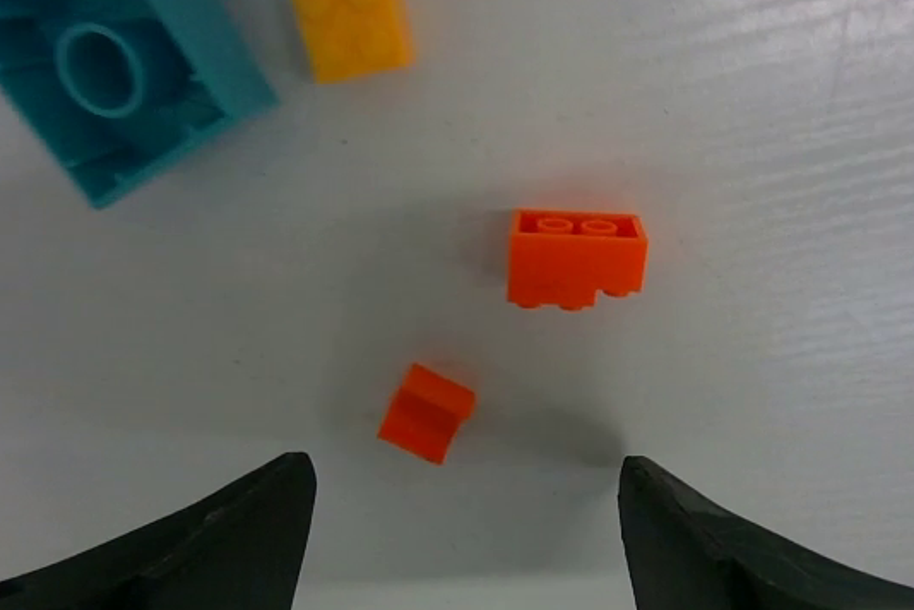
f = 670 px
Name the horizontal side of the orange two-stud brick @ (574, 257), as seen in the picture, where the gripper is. left
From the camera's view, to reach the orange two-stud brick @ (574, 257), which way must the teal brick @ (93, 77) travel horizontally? right
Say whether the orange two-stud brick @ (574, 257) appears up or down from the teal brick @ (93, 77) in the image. down
